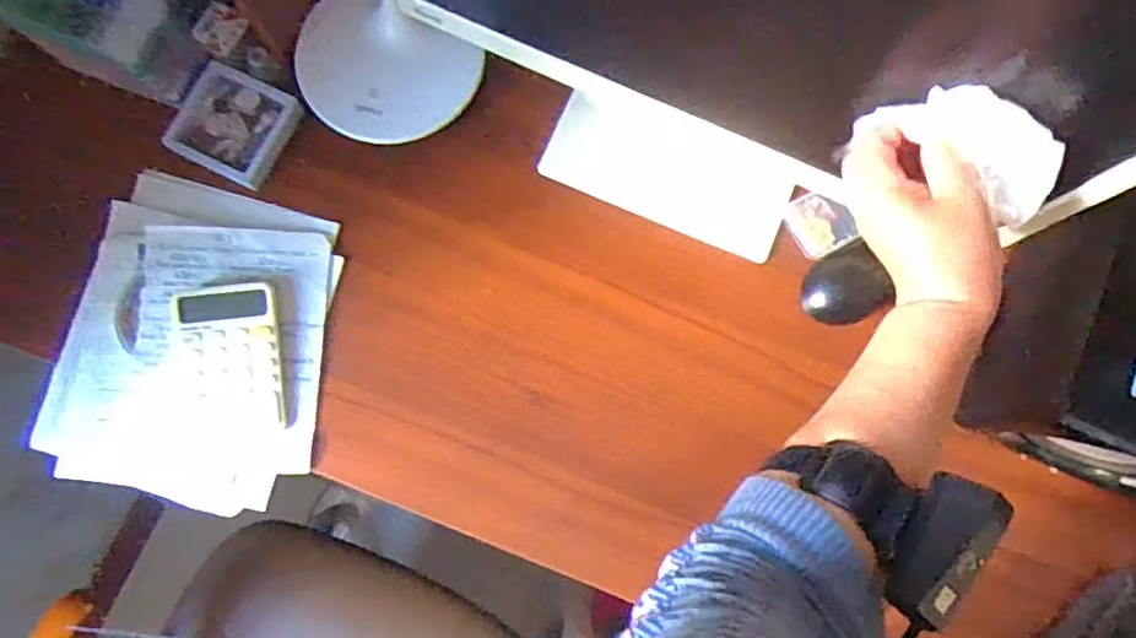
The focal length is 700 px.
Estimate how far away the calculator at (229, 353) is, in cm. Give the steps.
Opposite edges: (244, 282), (245, 422)
Real span ≈ 11.6 cm
Span in the image = √((245 - 244)² + (422 - 282)²) = 140 px
Depth = focal length × real span / span in the image = 700 × 11.6 / 140 = 58.0 cm
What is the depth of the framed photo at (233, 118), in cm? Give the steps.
Opposite edges: (185, 97), (282, 151)
Real span ≈ 9.8 cm
Span in the image = √((282 - 185)² + (151 - 97)²) = 111 px
Depth = focal length × real span / span in the image = 700 × 9.8 / 111 = 61.8 cm
